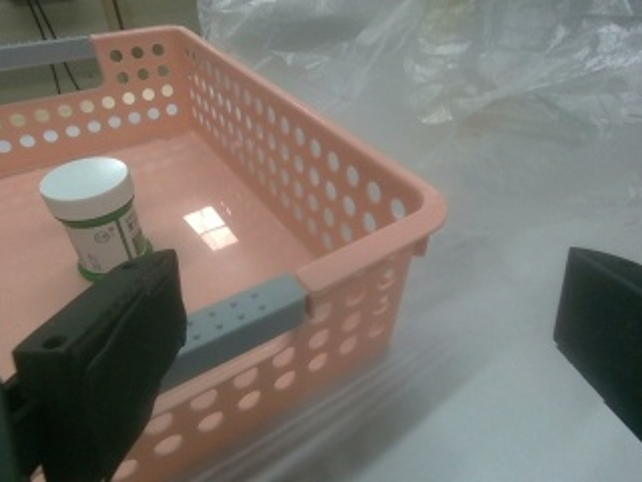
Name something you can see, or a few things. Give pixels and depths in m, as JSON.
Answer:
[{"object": "basket", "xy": [384, 201], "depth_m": 0.179}, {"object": "jar", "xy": [93, 213], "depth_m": 0.205}]

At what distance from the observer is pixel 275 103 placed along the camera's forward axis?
0.231 metres

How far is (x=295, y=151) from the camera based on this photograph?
229mm

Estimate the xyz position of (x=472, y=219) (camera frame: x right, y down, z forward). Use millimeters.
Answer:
(100, -14, 285)

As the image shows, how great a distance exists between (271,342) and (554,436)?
0.414 ft

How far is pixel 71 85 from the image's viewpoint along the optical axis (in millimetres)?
1310

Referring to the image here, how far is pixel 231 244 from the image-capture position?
0.868 feet

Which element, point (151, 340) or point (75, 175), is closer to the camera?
point (151, 340)

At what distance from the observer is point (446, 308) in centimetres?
22.8

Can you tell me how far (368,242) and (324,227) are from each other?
0.094m

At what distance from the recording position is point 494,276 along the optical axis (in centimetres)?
24.6

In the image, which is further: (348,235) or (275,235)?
(275,235)

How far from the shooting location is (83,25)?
1.266 m

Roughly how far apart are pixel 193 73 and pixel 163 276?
29.3 centimetres

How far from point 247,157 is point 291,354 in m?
0.167

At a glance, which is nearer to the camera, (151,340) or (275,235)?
(151,340)

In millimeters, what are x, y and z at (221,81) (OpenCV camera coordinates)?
(-65, -105, 286)

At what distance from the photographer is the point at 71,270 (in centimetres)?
24.6
